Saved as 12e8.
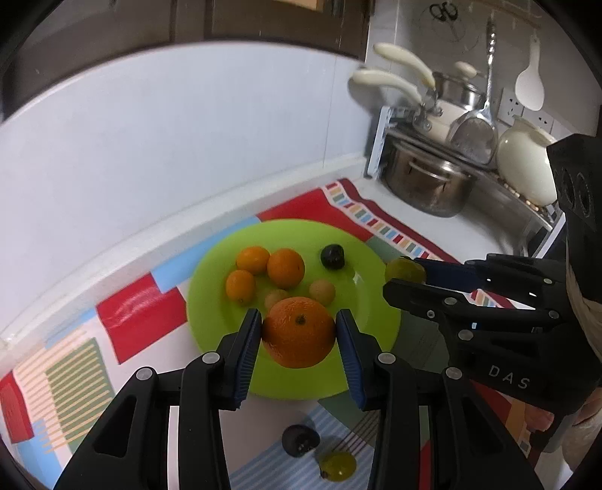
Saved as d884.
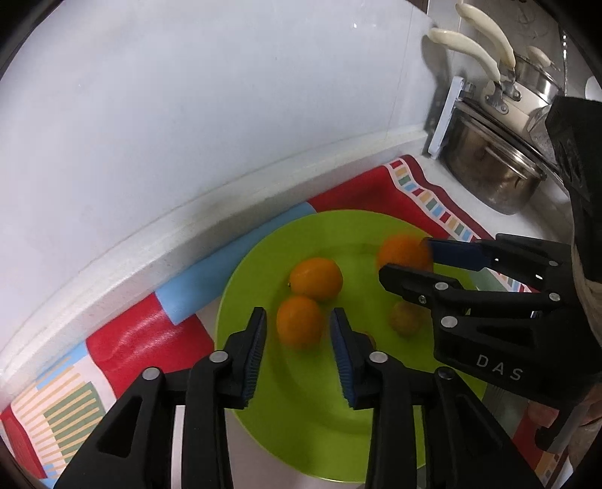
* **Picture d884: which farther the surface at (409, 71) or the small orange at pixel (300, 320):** surface at (409, 71)
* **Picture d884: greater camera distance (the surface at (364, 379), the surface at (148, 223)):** surface at (148, 223)
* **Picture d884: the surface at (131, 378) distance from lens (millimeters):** 124
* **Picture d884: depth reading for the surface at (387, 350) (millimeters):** 150
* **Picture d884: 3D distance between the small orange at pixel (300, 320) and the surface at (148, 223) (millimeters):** 124
